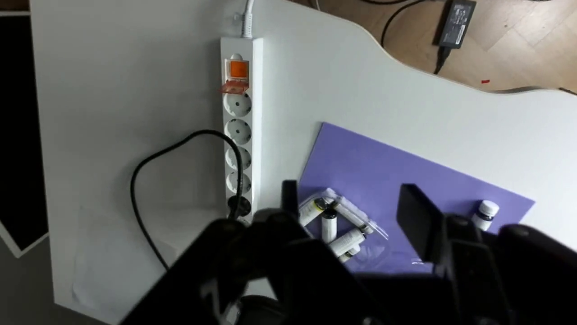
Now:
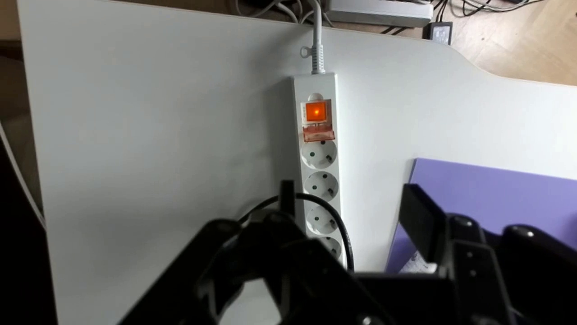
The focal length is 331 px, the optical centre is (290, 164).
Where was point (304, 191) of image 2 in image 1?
[225, 133]
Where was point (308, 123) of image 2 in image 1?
[232, 77]
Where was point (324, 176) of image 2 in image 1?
[245, 123]
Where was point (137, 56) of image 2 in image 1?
out of view
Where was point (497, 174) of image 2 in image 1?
[391, 154]
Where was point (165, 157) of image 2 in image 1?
[129, 83]
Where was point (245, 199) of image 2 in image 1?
[187, 129]
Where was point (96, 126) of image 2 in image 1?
[79, 46]
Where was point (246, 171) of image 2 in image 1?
[189, 107]
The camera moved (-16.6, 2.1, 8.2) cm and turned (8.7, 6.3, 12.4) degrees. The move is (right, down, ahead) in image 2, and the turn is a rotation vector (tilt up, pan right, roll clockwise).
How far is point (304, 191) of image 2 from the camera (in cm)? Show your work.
In image 1: (225, 133)
Lens distortion: small
Corrected for the turn = (225, 133) rotated by (-8.7, -6.3, -12.4) degrees = (187, 202)
Shift in x = 187 − 304 = -117 px
Pixels from centre = 187 − 290 = -103 px
Depth = (focal length × move right − pixels from centre × move ahead) ÷ shift = (331 × (-16.6) − (-103) × 8.2) ÷ (-117) = (-5494.6 − (-844.6)) ÷ (-117) = -4650 ÷ (-117) = 39.7 cm
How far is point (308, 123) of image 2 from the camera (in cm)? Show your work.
In image 1: (232, 77)
Lens distortion: small
Corrected for the turn = (232, 77) rotated by (-8.7, -6.3, -12.4) degrees = (184, 145)
Shift in x = 184 − 308 = -124 px
Pixels from centre = 184 − 290 = -106 px
Depth = (focal length × move right − pixels from centre × move ahead) ÷ shift = (331 × (-16.6) − (-106) × 8.2) ÷ (-124) = (-5494.6 − (-869.2)) ÷ (-124) = -4625.4 ÷ (-124) = 37.3 cm
